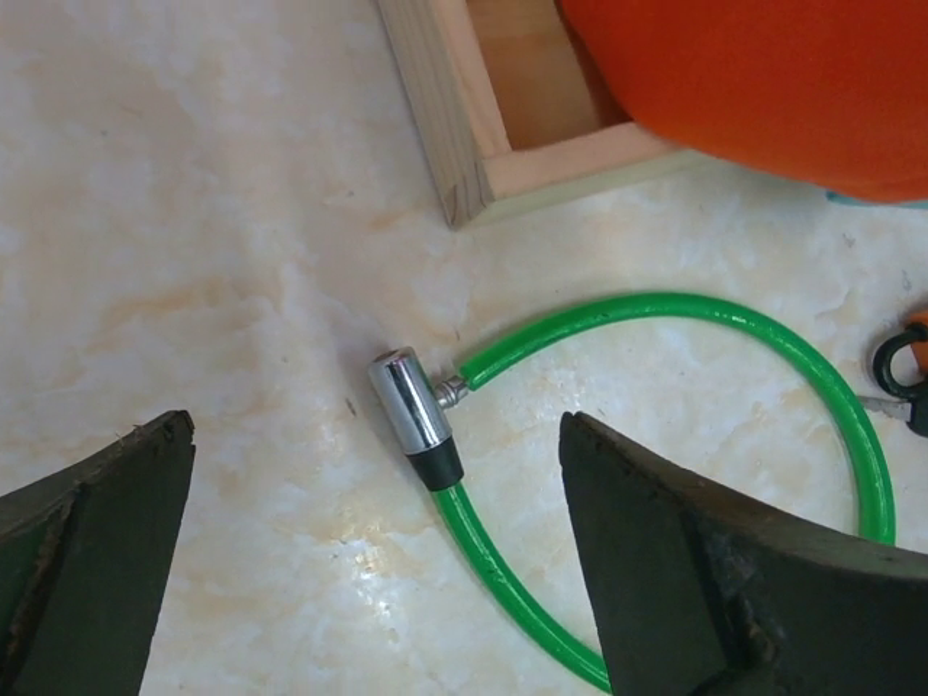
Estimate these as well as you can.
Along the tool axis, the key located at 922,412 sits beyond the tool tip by 3.6 in.
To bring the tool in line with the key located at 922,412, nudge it right.
